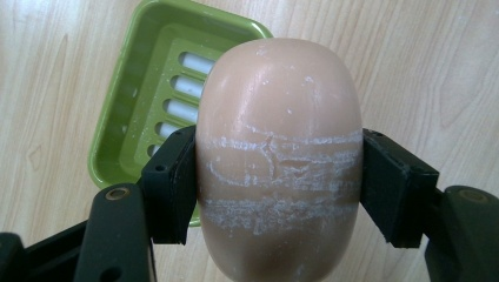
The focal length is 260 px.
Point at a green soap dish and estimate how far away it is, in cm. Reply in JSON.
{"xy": [183, 33], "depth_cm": 16.8}
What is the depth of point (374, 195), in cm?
7.5
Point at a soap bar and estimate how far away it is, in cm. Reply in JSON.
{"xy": [279, 129], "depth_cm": 6.5}
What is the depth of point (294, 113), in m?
0.066
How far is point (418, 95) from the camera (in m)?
0.166
